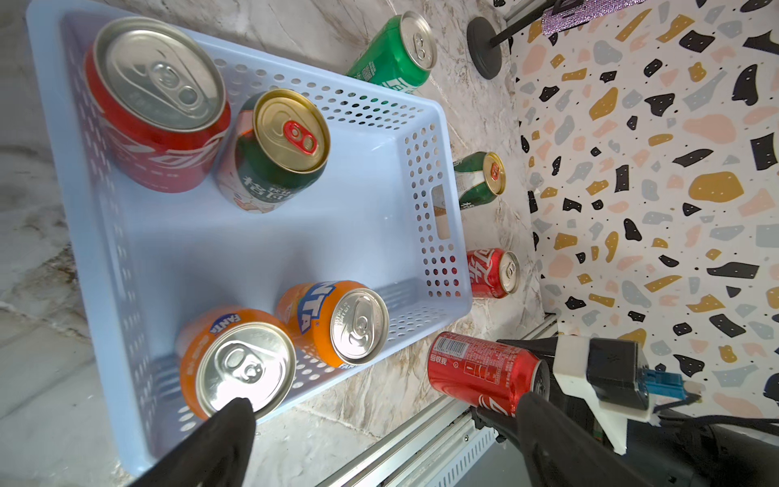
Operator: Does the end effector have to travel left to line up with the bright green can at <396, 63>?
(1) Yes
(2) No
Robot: 2
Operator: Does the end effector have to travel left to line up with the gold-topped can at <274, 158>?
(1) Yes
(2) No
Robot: 1
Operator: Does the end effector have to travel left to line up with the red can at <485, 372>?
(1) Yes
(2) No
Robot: 2
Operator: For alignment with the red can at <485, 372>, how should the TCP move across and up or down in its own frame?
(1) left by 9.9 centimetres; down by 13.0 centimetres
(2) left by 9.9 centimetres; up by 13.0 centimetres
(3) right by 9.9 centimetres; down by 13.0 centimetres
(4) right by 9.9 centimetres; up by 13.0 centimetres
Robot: 3
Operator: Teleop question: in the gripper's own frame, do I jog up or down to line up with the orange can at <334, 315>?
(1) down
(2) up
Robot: 1
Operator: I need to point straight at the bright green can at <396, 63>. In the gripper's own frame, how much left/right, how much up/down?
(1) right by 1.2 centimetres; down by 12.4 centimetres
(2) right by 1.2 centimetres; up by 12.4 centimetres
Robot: 2
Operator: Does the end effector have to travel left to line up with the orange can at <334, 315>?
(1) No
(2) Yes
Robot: 2
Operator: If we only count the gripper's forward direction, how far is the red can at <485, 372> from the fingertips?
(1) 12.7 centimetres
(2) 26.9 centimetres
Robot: 1
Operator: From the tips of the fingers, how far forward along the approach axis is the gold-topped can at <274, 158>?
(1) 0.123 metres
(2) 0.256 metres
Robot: 1
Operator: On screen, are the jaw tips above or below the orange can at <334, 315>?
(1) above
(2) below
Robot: 2
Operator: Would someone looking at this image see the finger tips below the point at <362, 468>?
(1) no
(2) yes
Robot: 1
